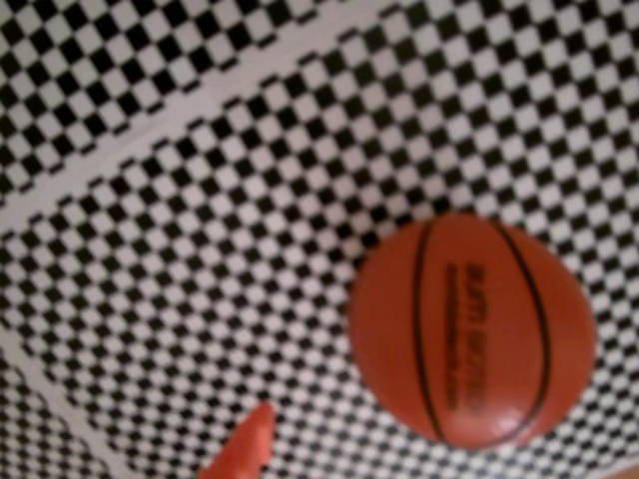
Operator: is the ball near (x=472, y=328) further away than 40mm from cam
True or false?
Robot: True.
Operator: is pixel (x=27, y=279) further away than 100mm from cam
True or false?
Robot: True.
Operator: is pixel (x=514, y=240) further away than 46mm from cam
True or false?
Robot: True.
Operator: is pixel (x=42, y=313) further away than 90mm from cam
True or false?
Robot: True.
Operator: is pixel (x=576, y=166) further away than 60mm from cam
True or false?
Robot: True.
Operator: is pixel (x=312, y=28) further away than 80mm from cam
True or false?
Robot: True.
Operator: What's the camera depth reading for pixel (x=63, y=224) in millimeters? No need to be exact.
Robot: 123mm.
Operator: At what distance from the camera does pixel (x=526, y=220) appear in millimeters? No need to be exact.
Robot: 125mm.
